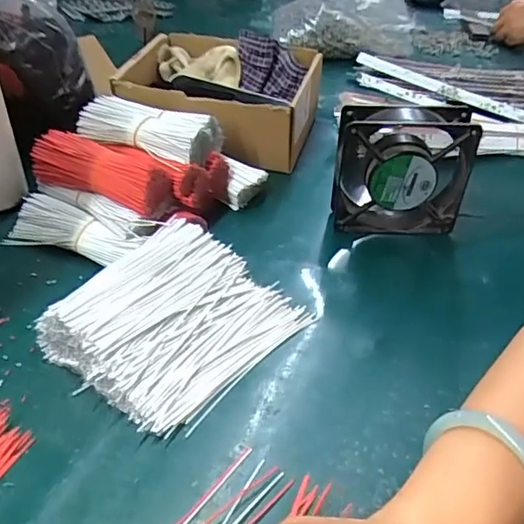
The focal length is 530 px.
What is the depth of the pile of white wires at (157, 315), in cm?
41.1
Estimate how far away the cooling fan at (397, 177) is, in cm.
50.7
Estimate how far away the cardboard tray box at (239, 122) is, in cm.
65.1
